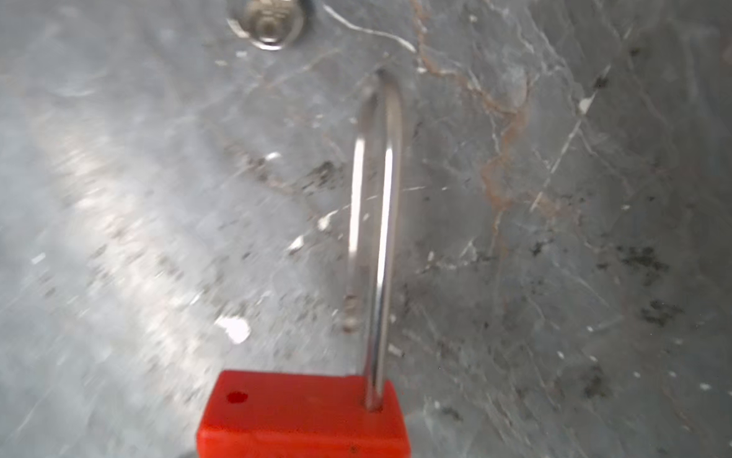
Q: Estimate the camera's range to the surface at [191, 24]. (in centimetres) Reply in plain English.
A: The surface at [191, 24] has a depth from the camera of 13.7 centimetres.
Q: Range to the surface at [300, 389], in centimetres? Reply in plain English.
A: The surface at [300, 389] lies at roughly 8.6 centimetres from the camera.
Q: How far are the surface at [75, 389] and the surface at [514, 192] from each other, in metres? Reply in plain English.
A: The distance of the surface at [75, 389] from the surface at [514, 192] is about 0.180 metres.
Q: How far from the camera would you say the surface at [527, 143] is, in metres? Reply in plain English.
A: Seen from the camera, the surface at [527, 143] lies at a depth of 0.155 metres.
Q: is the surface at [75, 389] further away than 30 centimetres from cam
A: no
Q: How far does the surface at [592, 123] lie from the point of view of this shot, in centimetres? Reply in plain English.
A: The camera is separated from the surface at [592, 123] by 15.7 centimetres.
